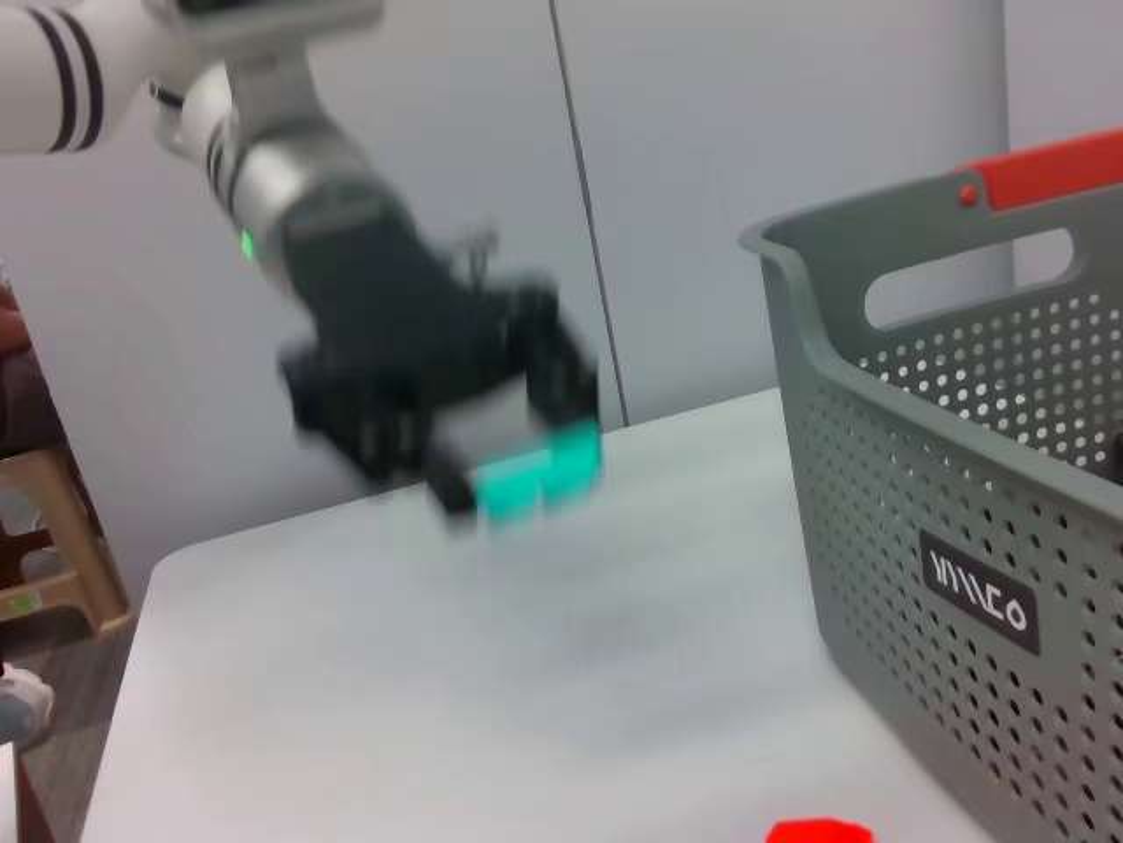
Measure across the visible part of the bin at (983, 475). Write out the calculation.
True size: about 25.2 cm
Edges: (930, 178), (930, 773)
Size in pixels = 773 - 178 = 595 px
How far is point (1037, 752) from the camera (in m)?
0.321
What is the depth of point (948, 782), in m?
0.387
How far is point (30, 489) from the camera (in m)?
2.294
